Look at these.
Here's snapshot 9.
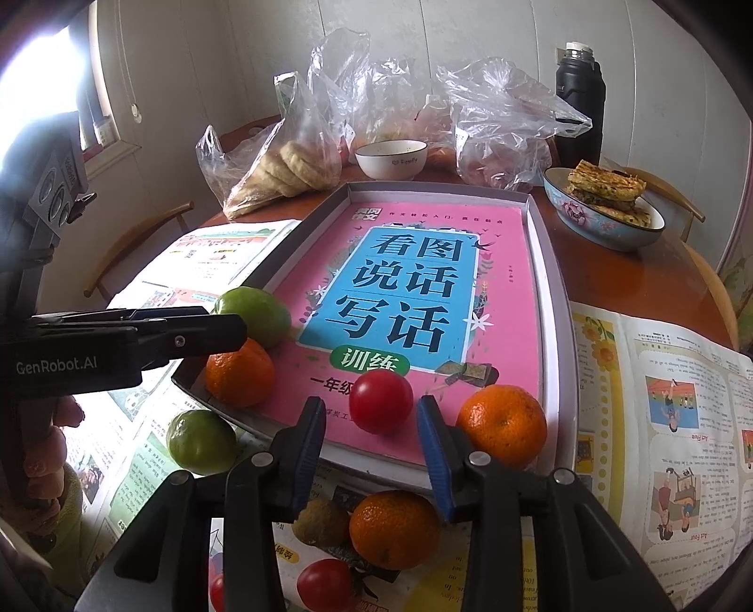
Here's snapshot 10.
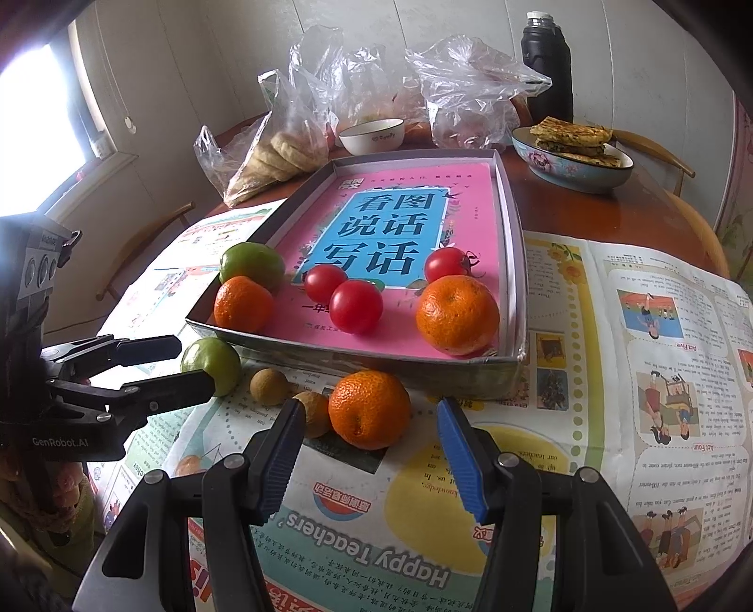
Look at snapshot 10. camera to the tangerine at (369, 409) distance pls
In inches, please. 4.8 inches.
